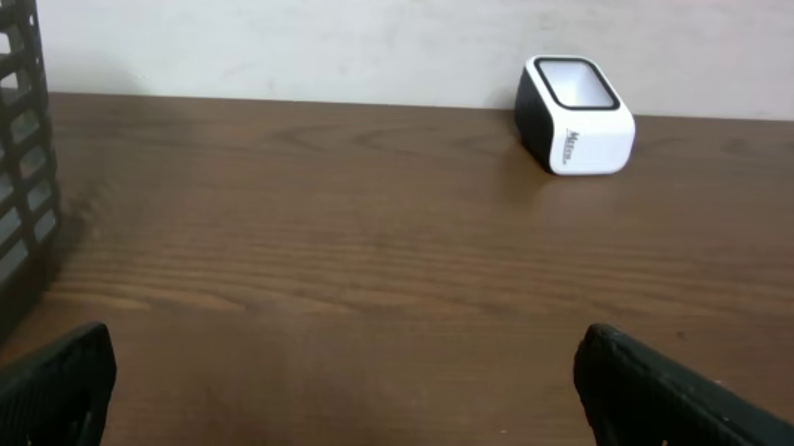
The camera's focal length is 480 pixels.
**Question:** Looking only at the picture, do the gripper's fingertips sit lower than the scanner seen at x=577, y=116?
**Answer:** Yes.

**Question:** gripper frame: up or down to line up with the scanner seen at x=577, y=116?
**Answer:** Down.

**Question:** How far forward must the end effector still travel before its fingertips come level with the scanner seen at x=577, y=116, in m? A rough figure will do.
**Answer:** 0.37 m.

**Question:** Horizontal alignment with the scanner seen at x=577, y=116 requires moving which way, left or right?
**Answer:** Right.

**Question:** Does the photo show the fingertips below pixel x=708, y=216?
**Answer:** Yes.

